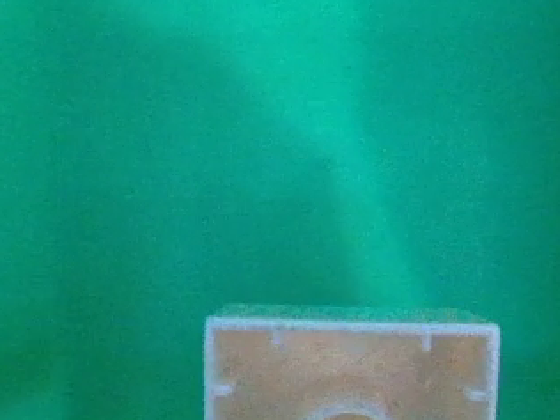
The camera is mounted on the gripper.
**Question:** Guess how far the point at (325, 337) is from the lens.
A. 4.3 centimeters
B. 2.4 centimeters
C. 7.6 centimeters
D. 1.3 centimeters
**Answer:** C

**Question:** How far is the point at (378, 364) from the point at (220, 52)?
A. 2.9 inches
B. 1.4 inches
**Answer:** A

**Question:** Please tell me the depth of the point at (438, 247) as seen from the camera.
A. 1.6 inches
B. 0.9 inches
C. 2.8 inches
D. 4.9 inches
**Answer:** D

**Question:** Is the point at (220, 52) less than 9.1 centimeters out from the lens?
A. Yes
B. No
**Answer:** B

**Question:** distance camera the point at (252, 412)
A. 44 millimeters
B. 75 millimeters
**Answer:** B

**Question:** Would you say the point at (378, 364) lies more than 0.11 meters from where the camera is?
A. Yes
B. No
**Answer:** B

